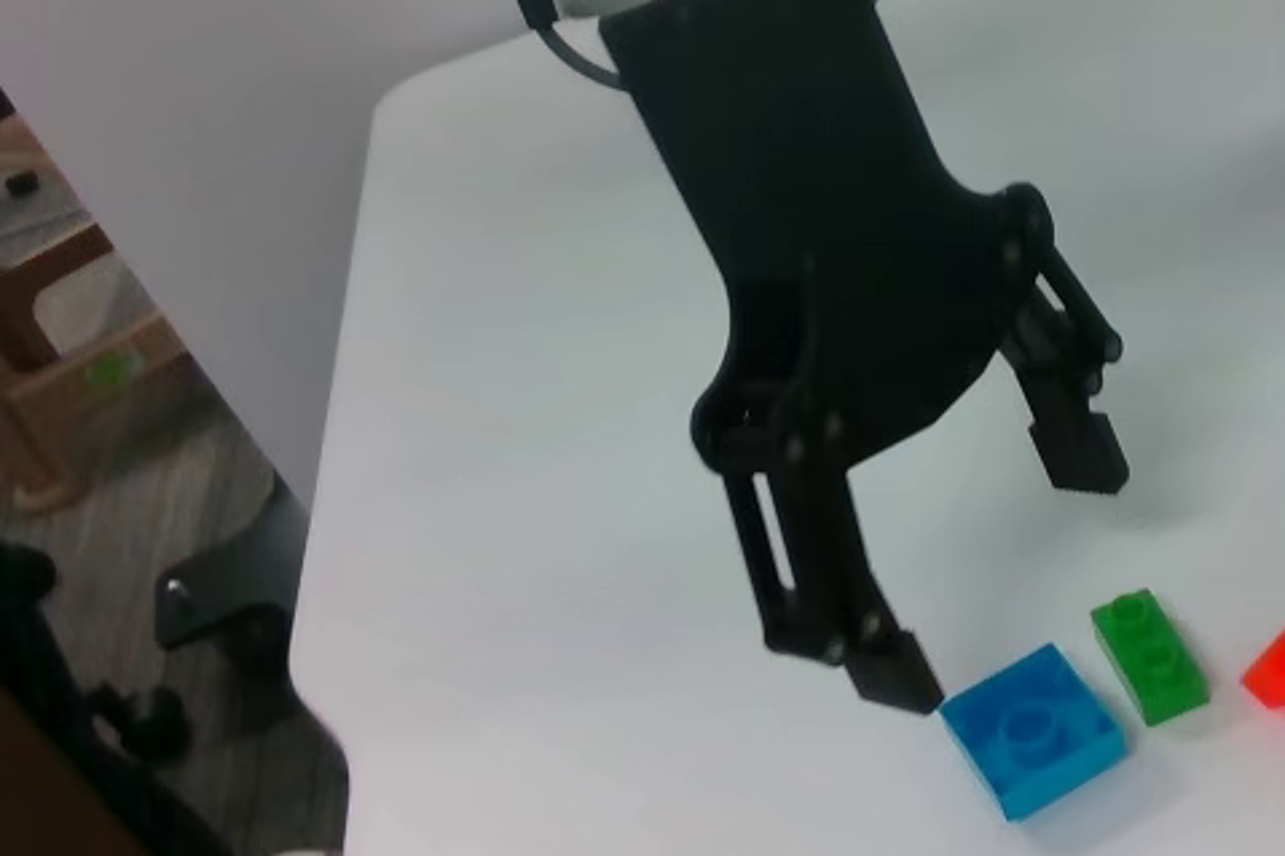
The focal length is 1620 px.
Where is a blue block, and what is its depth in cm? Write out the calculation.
Pixel: (1044, 731)
Opposite edges: (1000, 671), (1076, 791)
Span in pixels = √((1076 − 1000)² + (791 − 671)²) = 142 px
Real span ≈ 3.2 cm
Distance from the camera = focal length × real span ÷ span in pixels = 1620 × 3.2 ÷ 142 = 36.5 cm
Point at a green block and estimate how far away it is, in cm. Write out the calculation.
Pixel: (1152, 650)
Opposite edges: (1118, 598), (1182, 713)
Span in pixels = √((1182 − 1118)² + (713 − 598)²) = 132 px
Real span ≈ 3.1 cm
Distance from the camera = focal length × real span ÷ span in pixels = 1620 × 3.1 ÷ 132 = 38.0 cm
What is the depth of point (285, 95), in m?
0.780
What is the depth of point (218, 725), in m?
1.499
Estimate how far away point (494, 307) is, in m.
0.597
